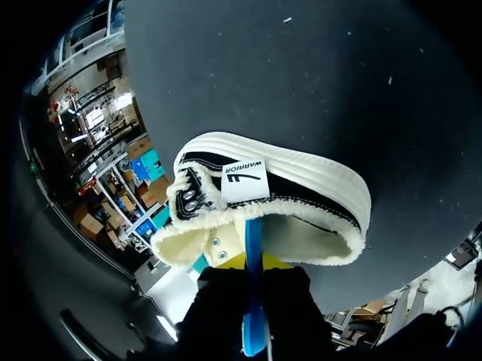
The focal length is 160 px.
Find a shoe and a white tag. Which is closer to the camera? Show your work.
Shoe: at (315, 210), depth ≈ 8.8 cm
White tag: at (243, 178), depth ≈ 11.2 cm
Comparison: 8.8 < 11.2
Closer to the camera: shoe
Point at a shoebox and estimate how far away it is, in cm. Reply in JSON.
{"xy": [136, 150], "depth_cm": 118.6}
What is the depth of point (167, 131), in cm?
28.4
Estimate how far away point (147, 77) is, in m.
0.202
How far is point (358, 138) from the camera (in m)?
0.085
